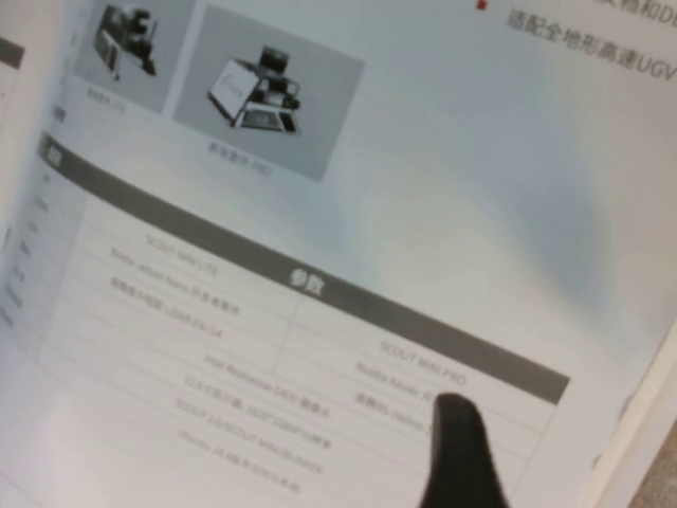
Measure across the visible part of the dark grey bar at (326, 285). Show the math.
Actual span ~ 17.0 cm
Edge pixels: (40, 153), (562, 395)
Span in the image = sqrt((562 - 40)**2 + (395 - 153)**2) = 575 px
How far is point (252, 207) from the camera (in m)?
0.176
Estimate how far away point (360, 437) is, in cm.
17.3
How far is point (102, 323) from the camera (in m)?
0.194
